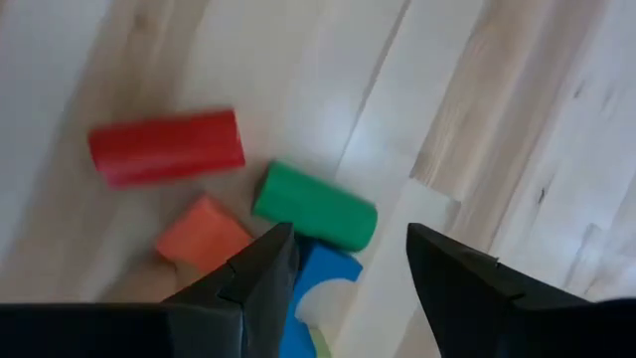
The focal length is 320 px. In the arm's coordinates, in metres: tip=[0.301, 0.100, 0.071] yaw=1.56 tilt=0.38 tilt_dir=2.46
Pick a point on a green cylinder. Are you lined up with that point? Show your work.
Green cylinder: pixel (332, 217)
Going straight down, the gripper lands at: (320, 213)
Error right in the picture ~ 0.007 m
Error up in the picture ~ -0.003 m
Picture right, in the arm's axes = (cos(yaw), sin(yaw)) = (cos(1.56), sin(1.56)) = (0.011, 1.000)
Picture up, in the arm's axes = (-sin(yaw), cos(yaw)) = (-1.000, 0.011)
Move = error right * picture right + error up * picture up = 0.007 * (0.011, 1.000) + (-0.003) * (-1.000, 0.011) = (0.003, 0.007) m
Target = tip + move = (0.301, 0.100) + (0.003, 0.007) = (0.304, 0.107) m
Length of the move = sqrt(0.003**2 + 0.007**2) = 0.008 m
Lined up (within 0.02 m)? 0.008 < 0.02, so yes
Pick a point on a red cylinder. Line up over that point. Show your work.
Red cylinder: pixel (157, 149)
Going straight down, the gripper lands at: (320, 213)
Error right in the picture ~ -0.071 m
Error up in the picture ~ 0.030 m
Picture right, in the arm's axes = (cos(yaw), sin(yaw)) = (cos(1.56), sin(1.56)) = (0.011, 1.000)
Picture up, in the arm's axes = (-sin(yaw), cos(yaw)) = (-1.000, 0.011)
Move = error right * picture right + error up * picture up = -0.071 * (0.011, 1.000) + 0.030 * (-1.000, 0.011) = (-0.031, -0.071) m
Target = tip + move = (0.301, 0.100) + (-0.031, -0.071) = (0.270, 0.029) m
Length of the move = sqrt((-0.031)**2 + (-0.071)**2) = 0.077 m
Lined up already (within 0.02 m)? 0.077 >= 0.02, so no
